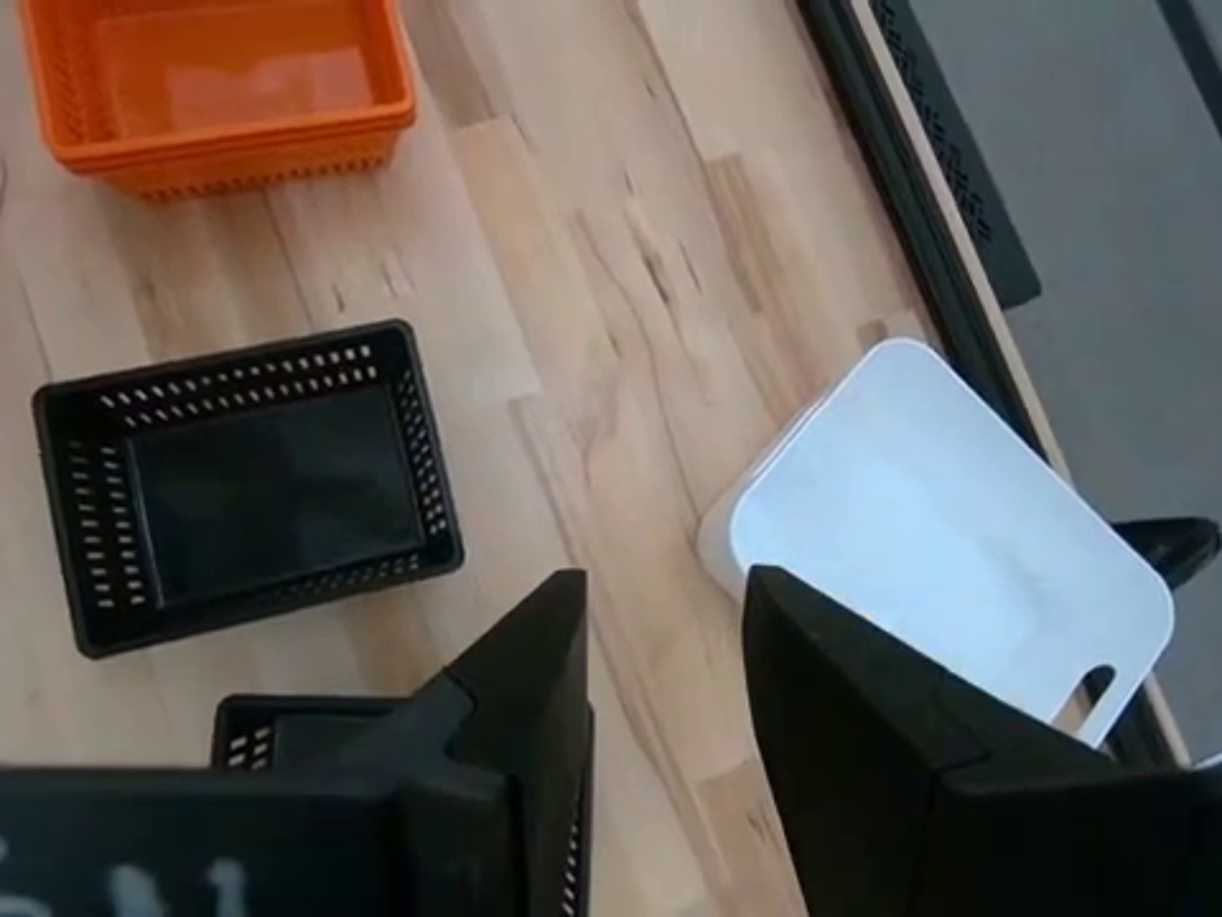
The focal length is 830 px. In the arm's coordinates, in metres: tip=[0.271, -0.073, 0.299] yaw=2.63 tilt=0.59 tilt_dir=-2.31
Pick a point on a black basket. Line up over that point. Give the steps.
Black basket: at (250, 485)
Spot straight below the gripper: (515, 630)
Error right in the picture ≈ -0.127 m
Error up in the picture ≈ 0.065 m
Picture right, in the arm's axes = (cos(yaw), sin(yaw)) = (cos(2.63), sin(2.63)) = (-0.872, 0.490)
Picture up, in the arm's axes = (-sin(yaw), cos(yaw)) = (-0.490, -0.872)
Move = error right × picture right + error up × picture up = -0.127 × (-0.872, 0.490) + 0.065 × (-0.490, -0.872) = (0.079, -0.119) m
Goal = tip + move = (0.271, -0.073) + (0.079, -0.119) = (0.350, -0.192) m
Length of the move = √(0.079² + (-0.119)²) = 0.143 m
Lined up before the move (within 0.02 m)? 0.143 ≥ 0.02, so no
